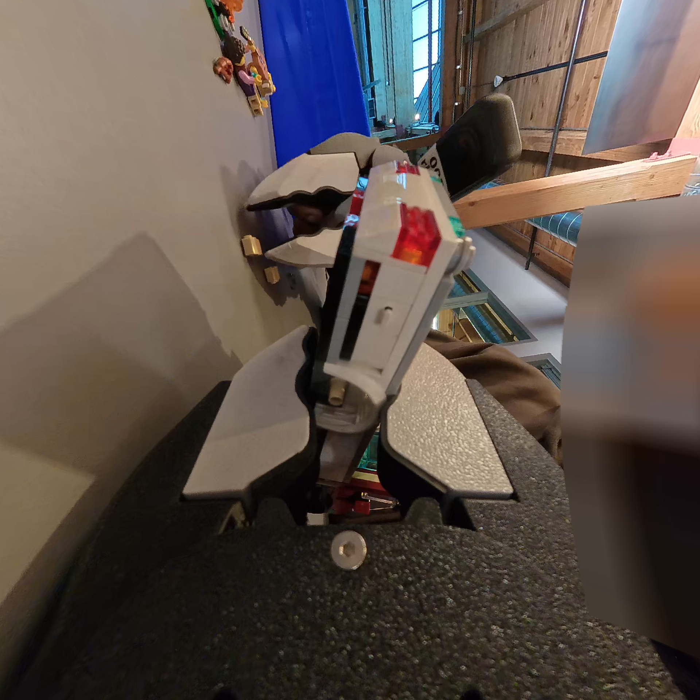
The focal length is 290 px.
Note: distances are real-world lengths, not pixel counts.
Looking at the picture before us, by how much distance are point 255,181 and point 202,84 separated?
0.232 feet

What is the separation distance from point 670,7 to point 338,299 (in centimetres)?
263.5

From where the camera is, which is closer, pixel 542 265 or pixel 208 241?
pixel 208 241

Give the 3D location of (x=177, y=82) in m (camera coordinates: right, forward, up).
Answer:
(-0.078, 0.134, 0.122)

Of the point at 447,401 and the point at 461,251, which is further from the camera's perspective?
the point at 447,401

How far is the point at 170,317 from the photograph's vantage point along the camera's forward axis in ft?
0.339

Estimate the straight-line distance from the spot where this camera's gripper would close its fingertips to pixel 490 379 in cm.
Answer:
29.0

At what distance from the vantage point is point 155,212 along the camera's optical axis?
4.09 inches

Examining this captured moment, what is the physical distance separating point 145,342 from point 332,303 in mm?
62

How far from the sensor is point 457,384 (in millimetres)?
91

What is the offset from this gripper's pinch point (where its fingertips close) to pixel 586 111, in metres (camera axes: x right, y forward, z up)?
(2.382, 2.818, 2.393)

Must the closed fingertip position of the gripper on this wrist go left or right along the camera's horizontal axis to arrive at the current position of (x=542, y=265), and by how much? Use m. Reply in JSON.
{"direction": "right", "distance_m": 2.371}

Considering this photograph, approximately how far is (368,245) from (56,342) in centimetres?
7.1

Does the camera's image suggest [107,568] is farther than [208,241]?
No

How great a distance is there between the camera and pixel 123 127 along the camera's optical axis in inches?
3.72

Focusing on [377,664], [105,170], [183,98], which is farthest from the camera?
[183,98]

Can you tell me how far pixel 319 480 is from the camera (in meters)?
0.118

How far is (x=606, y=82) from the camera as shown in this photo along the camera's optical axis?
5.189 feet

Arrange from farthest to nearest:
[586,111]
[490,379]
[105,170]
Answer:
[586,111] → [490,379] → [105,170]

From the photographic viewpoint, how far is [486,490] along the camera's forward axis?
0.063m

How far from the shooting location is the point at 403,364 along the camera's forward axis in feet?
0.261

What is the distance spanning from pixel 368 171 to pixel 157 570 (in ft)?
0.833

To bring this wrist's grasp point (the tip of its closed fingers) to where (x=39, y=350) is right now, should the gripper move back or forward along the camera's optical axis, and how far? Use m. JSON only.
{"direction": "back", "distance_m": 0.084}

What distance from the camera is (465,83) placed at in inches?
194.19

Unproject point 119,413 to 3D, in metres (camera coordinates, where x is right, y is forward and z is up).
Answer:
(-0.060, 0.077, -0.017)

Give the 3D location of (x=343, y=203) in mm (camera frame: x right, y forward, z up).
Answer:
(-5, 242, 120)

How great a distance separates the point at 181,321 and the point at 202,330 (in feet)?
0.042
